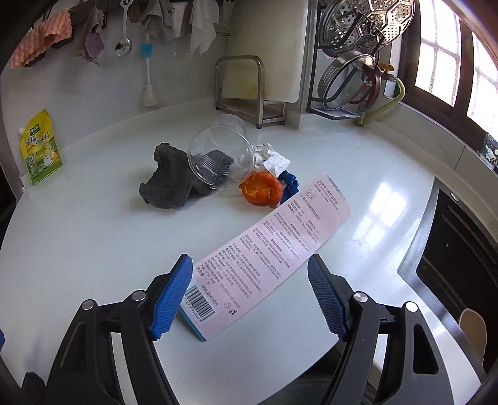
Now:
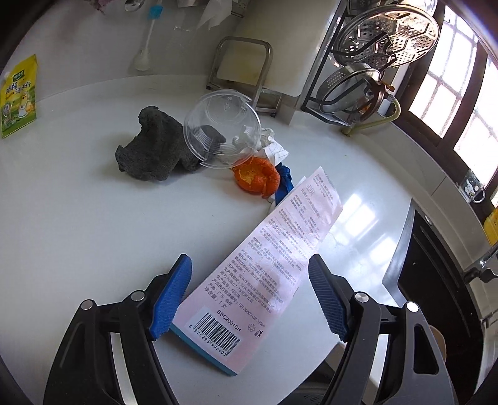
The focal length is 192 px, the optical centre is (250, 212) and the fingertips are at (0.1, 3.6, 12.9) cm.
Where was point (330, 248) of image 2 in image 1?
[337, 245]
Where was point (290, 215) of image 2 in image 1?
[286, 218]
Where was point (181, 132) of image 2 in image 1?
[188, 163]
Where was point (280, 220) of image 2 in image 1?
[276, 223]
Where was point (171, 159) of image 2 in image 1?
[185, 187]
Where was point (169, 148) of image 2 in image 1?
[182, 178]
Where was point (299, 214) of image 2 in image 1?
[296, 218]
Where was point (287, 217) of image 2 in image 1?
[282, 220]
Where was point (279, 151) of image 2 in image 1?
[280, 161]
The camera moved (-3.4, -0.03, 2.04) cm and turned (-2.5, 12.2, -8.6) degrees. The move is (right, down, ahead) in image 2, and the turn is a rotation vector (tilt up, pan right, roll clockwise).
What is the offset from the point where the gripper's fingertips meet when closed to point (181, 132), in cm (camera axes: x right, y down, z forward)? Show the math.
In image 1: (188, 163)
Lens distortion: too large to triangulate
Depth by eye ≈ 17.2 cm
Right of the camera ≈ -6.8 cm
Down from the camera ≈ -8.1 cm
Offset = (right, down, depth) - fingertips = (-6.8, -8.1, 17.2) - (0.1, 3.6, 12.9) = (-6.9, -11.7, 4.3) cm
Between the fingers? no
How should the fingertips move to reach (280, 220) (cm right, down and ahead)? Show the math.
In image 1: (276, 223)
Lens distortion: small
Corrected for the turn = (276, 223) rotated by (2.5, -12.2, 8.6) degrees = (234, 215)
Disparity in x = 234 - 280 = -46 px
Pixels from centre = 234 - 250 = -16 px
Depth = (focal length · move right - pixels from centre · move ahead) / disparity = (192 · (-3.4) - (-16) · 2.04) / (-46) = (-652.8 - (-32.64)) / (-46) = -620.16 / (-46) = 13.5 cm
Right of the camera = (x - centre x) · depth / focal length = (280 - 250) · 13.5 / 192 = 2.1 cm
Down from the camera = (y - centre y) · depth / focal length = (220 - 212) · 13.5 / 192 = 0.6 cm
Offset = (right, down, depth) - fingertips = (2.1, 0.6, 13.5) - (0.1, 3.6, 12.9) = (2.0, -3.0, 0.6) cm
Between the fingers? no
